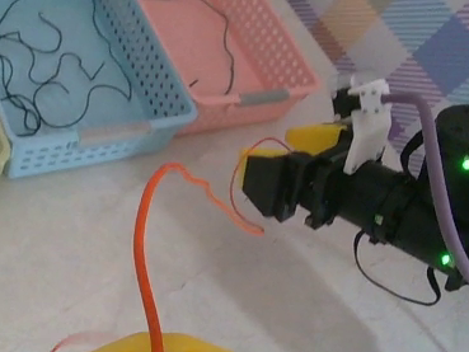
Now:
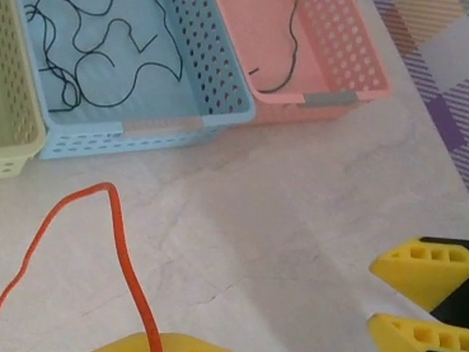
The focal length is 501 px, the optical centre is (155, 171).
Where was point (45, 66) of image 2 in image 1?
[5, 96]
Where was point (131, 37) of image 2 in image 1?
[81, 67]
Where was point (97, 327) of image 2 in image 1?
[78, 320]
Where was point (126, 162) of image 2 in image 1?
[89, 174]
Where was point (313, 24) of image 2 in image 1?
[245, 41]
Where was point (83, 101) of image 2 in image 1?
[42, 124]
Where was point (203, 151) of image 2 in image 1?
[159, 159]
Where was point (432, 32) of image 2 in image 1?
[355, 37]
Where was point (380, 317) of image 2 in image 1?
moved
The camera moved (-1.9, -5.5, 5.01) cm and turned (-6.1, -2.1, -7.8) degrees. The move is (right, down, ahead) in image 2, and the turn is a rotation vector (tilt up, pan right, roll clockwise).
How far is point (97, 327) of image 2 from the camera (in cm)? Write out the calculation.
Match in image 1: (78, 320)
Lens distortion: small
Without the rotation = (78, 320) rotated by (6.1, 2.1, 7.8) degrees = (83, 253)
Parallax in y = 253 − 327 = -74 px
Pixels from centre = 253 − 171 = 82 px
Depth = (focal length × move down − pixels from centre × move ahead) / parallax = (501 × (-5.5) − 82 × 5.01) / (-74) = (-2755.5 − 410.82) / (-74) = -3166.32 / (-74) = 42.8 cm
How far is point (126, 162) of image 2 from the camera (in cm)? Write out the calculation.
Match in image 1: (89, 174)
Lens distortion: small
Without the rotation = (89, 174) rotated by (6.1, 2.1, 7.8) degrees = (111, 113)
Parallax in y = 113 − 162 = -49 px
Pixels from centre = 113 − 171 = -58 px
Depth = (focal length × move down − pixels from centre × move ahead) / parallax = (501 × (-5.5) − (-58) × 5.01) / (-49) = (-2755.5 − (-290.58)) / (-49) = -2464.92 / (-49) = 50.3 cm
